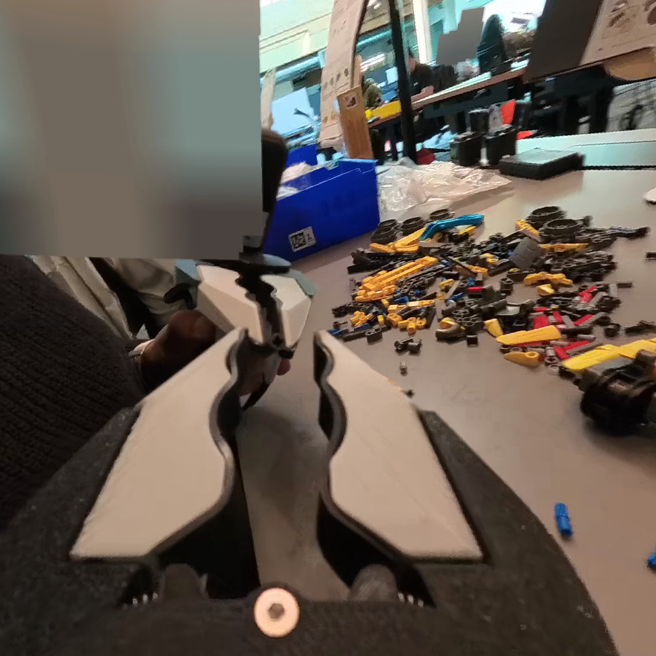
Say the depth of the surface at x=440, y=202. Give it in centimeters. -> 69.8 cm.
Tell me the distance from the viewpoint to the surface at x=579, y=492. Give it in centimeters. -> 19.1 cm.
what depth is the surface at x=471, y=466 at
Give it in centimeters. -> 8.0 cm.
